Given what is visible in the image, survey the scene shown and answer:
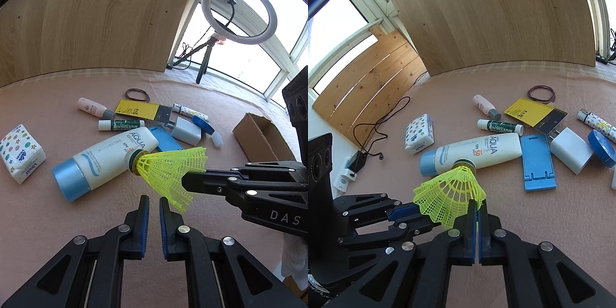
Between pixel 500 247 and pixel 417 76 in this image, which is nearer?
pixel 500 247

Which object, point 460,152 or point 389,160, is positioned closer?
point 460,152

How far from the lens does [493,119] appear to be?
223 mm

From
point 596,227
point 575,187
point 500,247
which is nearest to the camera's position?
point 500,247

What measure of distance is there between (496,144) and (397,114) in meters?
0.394

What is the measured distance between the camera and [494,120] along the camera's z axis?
0.224m

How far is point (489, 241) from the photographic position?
2.77 inches

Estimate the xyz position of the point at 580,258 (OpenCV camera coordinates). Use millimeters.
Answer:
(115, 102, 82)

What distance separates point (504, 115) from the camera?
228 millimetres

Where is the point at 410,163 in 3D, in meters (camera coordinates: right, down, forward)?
(-0.099, 0.017, 0.271)

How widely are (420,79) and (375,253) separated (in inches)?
25.38

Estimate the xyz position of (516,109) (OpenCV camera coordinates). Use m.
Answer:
(0.084, -0.072, 0.215)

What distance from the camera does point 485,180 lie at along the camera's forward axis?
18.3cm

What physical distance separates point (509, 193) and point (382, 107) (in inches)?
20.82

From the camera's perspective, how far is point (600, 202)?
0.100 meters

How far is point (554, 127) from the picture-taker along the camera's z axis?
0.507ft

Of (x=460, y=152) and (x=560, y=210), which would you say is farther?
(x=460, y=152)

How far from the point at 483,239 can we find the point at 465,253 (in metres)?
0.014

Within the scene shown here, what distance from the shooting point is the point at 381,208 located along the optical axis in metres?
0.124

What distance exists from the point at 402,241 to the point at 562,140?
18.3 centimetres

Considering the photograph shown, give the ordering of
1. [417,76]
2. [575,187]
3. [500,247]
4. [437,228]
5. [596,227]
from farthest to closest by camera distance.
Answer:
[417,76] → [437,228] → [575,187] → [596,227] → [500,247]

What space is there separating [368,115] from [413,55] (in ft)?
1.057

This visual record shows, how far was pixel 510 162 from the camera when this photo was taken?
0.180 metres
